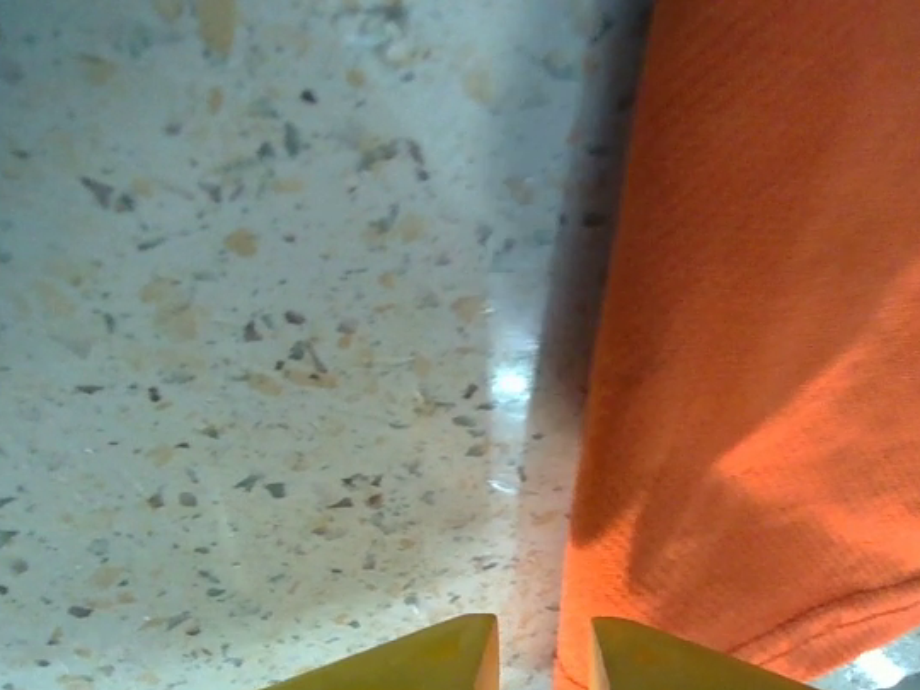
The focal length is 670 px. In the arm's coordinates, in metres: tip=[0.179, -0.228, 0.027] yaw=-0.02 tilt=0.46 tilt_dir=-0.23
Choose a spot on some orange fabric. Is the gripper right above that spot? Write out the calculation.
Orange fabric: pixel (833, 408)
Where the gripper would land: (497, 572)
Offset right in the picture: about 0.047 m
Offset up in the picture: about 0.027 m
Picture right, in the arm's axes = (cos(yaw), sin(yaw)) = (cos(-0.02), sin(-0.02)) = (1.000, -0.020)
Picture up, in the arm's axes = (-sin(yaw), cos(yaw)) = (0.020, 1.000)
Move = offset right * picture right + offset up * picture up = 0.047 * (1.000, -0.020) + 0.027 * (0.020, 1.000) = (0.048, 0.026) m
Goal = tip + move = (0.179, -0.228) + (0.048, 0.026) = (0.227, -0.202) m
Length of the move = sqrt(0.048^2 + 0.026^2) = 0.055 m
Lined up (within 0.02 m)? 0.055 >= 0.02, so no
